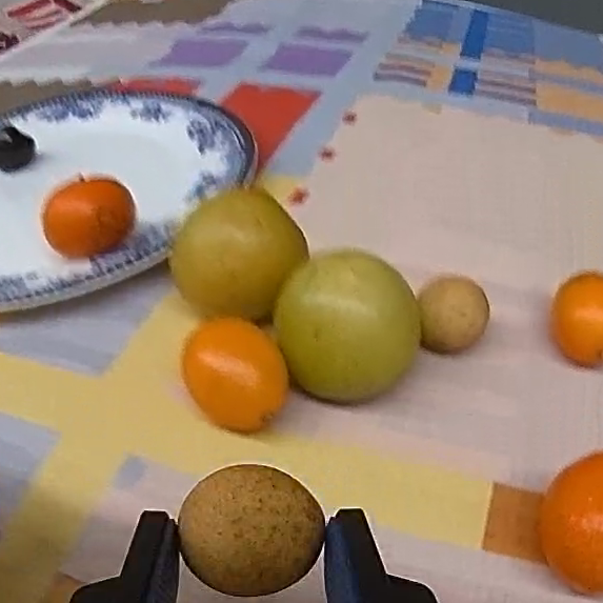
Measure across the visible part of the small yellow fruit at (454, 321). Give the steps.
Physical size ≈ 2.7 cm
Edge pixels: (454, 276), (454, 353)
Apparent size = 353 - 276 = 77 px
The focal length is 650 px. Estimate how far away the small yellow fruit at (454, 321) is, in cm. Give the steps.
Depth = focal length · physical size / apparent size = 650 · 2.7 / 77 = 22.8 cm
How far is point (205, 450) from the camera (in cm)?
20.7
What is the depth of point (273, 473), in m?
0.119
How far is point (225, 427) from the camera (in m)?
0.213
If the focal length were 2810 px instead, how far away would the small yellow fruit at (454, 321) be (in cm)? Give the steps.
Depth = focal length · physical size / apparent size = 2810 · 2.7 / 77 = 98.5 cm
